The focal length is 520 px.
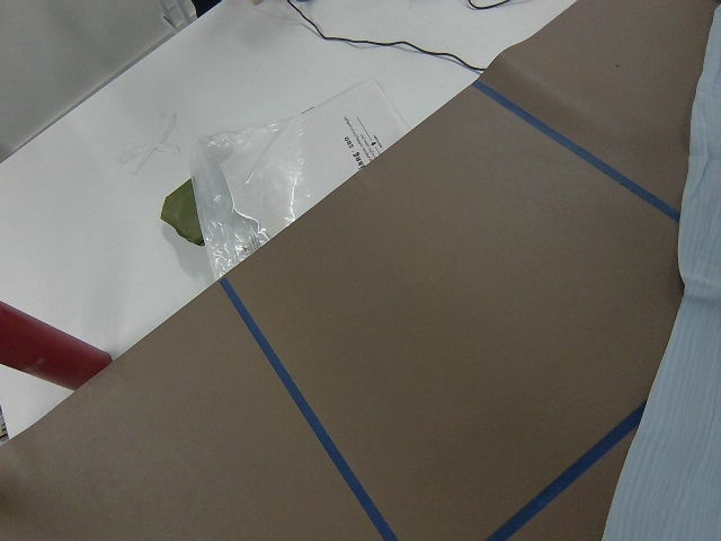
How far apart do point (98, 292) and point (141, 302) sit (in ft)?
0.29

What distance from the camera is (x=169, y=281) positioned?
2.589 feet

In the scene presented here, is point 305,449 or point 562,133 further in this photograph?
point 562,133

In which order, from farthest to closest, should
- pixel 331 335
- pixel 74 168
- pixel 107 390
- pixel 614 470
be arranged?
pixel 74 168, pixel 107 390, pixel 331 335, pixel 614 470

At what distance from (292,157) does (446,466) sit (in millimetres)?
541

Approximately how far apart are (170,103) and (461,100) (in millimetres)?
601

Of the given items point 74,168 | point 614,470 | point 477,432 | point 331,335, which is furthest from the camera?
point 74,168

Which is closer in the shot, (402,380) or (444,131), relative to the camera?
(402,380)

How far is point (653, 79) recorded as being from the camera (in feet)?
1.94

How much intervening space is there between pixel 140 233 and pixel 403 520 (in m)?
0.62

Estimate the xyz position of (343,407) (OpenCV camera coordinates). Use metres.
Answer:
(-0.018, 0.133, 0.519)

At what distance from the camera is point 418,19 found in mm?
908

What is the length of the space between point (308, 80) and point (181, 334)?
52.0 cm

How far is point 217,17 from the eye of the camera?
108.1 centimetres

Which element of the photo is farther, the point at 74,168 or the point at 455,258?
the point at 74,168

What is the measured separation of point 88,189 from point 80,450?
20.93 inches

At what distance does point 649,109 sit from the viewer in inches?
22.70

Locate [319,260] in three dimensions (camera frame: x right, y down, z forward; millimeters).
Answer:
(-48, -15, 608)

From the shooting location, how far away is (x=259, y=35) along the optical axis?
1.01m

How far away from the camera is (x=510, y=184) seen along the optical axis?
583 millimetres

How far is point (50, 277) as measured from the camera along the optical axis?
2.827ft

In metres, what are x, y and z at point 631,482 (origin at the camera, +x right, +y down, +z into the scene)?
(0.218, 0.169, 0.422)

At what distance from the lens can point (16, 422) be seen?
72.0 centimetres
